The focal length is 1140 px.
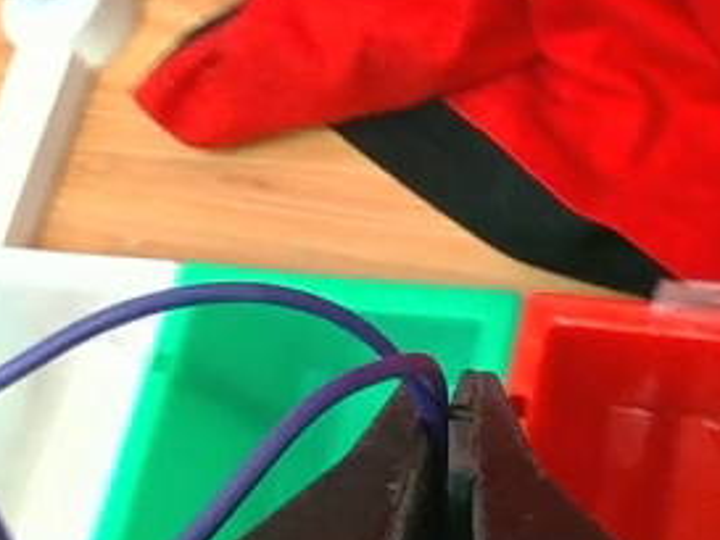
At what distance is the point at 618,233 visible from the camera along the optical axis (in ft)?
1.27

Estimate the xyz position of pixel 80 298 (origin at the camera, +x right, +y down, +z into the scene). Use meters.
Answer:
(-0.096, 0.010, 0.416)

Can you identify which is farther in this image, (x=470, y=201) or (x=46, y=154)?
(x=46, y=154)

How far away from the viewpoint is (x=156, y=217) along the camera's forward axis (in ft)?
1.65

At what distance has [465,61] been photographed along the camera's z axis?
428 millimetres

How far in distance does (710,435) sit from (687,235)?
0.217 ft

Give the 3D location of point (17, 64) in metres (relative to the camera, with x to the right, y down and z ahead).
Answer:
(-0.156, -0.095, 0.546)

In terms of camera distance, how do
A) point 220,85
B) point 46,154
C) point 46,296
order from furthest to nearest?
point 46,154
point 220,85
point 46,296

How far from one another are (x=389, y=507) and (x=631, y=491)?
28.7cm

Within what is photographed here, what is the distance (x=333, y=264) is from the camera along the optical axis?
456 millimetres

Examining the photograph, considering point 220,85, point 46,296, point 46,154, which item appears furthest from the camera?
point 46,154

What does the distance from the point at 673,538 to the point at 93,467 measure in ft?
0.76

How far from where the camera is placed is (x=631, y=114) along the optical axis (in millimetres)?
407

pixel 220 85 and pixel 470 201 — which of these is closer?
pixel 470 201

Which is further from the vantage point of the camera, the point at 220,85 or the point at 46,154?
the point at 46,154

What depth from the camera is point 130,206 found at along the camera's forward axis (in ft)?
1.69

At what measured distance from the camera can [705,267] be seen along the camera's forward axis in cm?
35.5

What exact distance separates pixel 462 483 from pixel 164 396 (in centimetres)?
27.6

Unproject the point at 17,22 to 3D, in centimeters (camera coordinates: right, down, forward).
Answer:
(-15.6, -11.5, 54.7)

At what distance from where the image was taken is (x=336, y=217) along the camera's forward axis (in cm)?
46.5

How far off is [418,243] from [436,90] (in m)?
0.06

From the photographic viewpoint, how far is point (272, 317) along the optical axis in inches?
15.28
